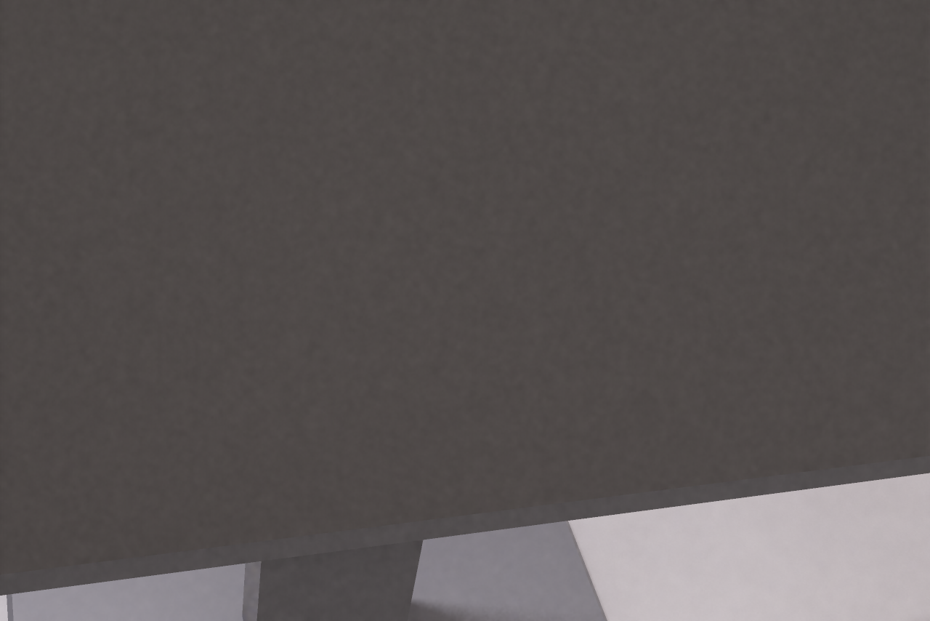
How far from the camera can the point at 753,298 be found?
16.93 inches

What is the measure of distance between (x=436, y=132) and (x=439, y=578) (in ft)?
0.830

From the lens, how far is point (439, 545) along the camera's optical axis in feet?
1.874

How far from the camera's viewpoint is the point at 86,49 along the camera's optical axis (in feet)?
1.025

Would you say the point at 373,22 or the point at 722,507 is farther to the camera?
the point at 722,507

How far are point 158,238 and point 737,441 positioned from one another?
8.51 inches

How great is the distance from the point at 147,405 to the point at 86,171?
0.083 metres

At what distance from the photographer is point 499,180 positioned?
37.0 centimetres

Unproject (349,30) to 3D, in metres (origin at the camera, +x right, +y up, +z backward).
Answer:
(-0.026, 0.063, -0.327)

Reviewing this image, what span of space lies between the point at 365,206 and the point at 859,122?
13.6 cm

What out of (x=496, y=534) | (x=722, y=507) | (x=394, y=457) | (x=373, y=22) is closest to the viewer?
(x=373, y=22)

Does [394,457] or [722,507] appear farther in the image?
[722,507]

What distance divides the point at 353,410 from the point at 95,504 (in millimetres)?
79

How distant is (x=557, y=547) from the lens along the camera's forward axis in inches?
22.79

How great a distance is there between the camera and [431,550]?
569 mm

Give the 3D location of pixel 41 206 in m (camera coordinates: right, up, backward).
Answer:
(-0.099, 0.024, -0.338)

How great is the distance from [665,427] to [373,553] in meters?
0.107

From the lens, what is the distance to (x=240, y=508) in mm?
435

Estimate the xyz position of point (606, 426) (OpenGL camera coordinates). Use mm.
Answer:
(44, -36, -455)

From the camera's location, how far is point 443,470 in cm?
44.9

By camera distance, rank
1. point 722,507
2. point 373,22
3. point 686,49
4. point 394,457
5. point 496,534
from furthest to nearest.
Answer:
1. point 722,507
2. point 496,534
3. point 394,457
4. point 686,49
5. point 373,22

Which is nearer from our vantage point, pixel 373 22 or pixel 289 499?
pixel 373 22

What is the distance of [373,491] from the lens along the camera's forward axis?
447 millimetres
